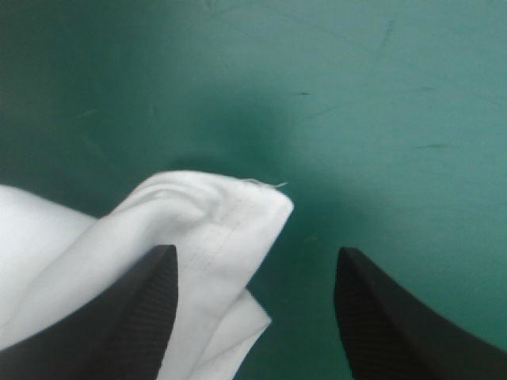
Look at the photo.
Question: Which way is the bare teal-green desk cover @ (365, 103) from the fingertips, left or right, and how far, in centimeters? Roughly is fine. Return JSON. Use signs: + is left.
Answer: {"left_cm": -4}

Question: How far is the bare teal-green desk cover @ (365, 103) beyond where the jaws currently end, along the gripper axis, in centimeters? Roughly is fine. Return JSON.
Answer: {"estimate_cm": 4}

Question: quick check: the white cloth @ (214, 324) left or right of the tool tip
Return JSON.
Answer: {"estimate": "left"}

